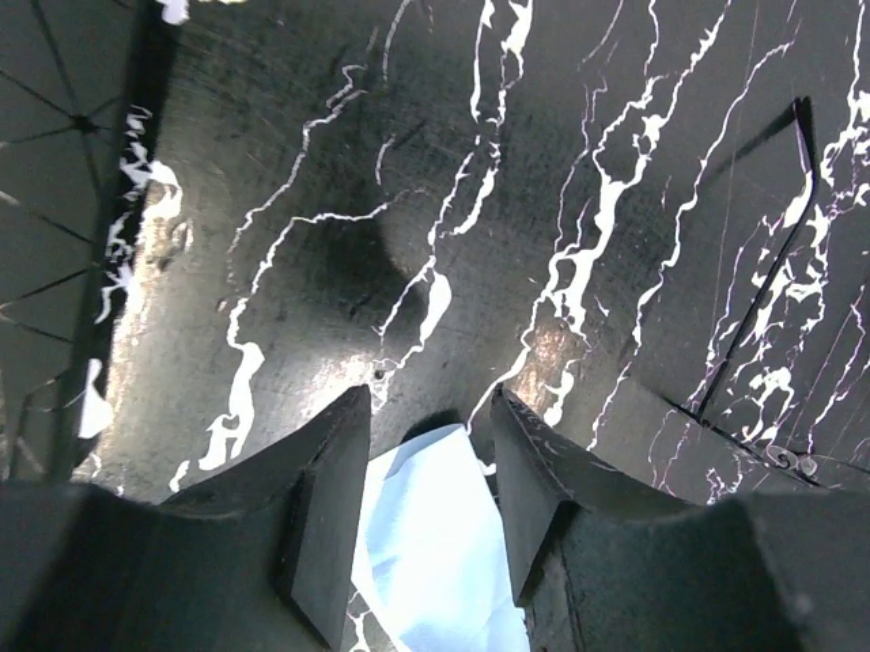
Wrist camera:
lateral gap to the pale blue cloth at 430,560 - left: 0.1 cm
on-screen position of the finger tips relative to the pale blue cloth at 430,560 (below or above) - above
